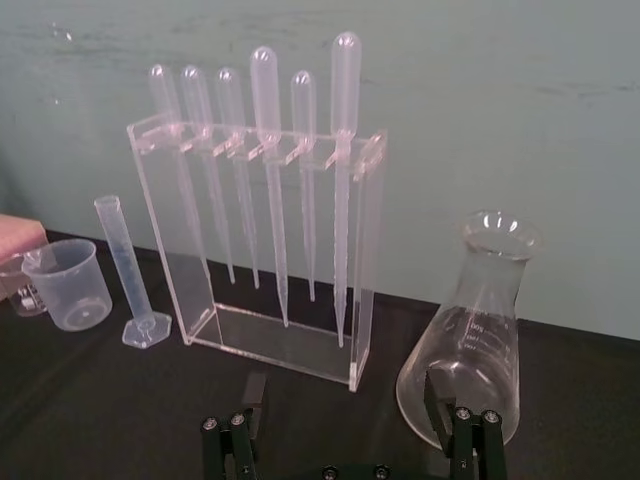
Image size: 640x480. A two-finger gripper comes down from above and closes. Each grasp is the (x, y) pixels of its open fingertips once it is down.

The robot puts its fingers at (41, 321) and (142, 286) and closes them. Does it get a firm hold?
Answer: No

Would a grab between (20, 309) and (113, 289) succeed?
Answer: No

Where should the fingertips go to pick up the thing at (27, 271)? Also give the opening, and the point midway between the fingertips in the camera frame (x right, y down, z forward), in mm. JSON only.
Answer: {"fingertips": [[21, 302], [117, 266]], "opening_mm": 79, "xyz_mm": [-228, 33, 354]}

